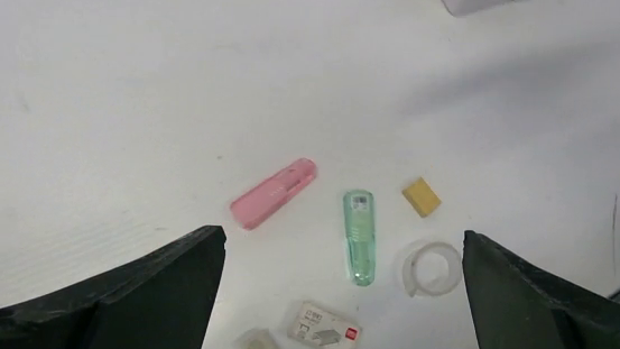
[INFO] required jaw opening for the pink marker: 2.6 centimetres
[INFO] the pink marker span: 8.6 centimetres
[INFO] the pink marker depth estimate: 37.9 centimetres
